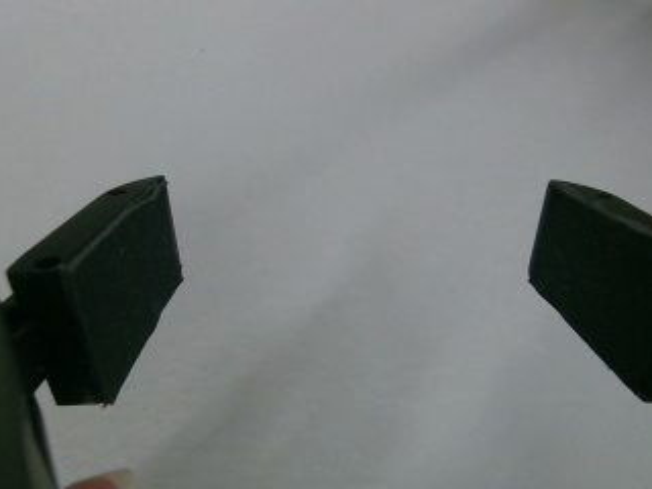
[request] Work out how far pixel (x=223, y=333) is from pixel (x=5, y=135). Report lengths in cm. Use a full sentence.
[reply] The estimated distance from pixel (x=5, y=135) to pixel (x=223, y=333) is 13.7 cm.
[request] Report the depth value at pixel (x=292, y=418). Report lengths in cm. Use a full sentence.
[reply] The z-distance from the camera to pixel (x=292, y=418) is 14.0 cm.
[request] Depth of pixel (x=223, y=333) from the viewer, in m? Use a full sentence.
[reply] In this image, the depth of pixel (x=223, y=333) is roughly 0.154 m.
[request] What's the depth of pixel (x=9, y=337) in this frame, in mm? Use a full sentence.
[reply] Relative to the camera, pixel (x=9, y=337) sits at a depth of 61 mm.
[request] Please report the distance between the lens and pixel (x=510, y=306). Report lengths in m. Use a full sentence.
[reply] The range from the camera to pixel (x=510, y=306) is 0.169 m.
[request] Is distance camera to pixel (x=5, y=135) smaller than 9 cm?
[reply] No.
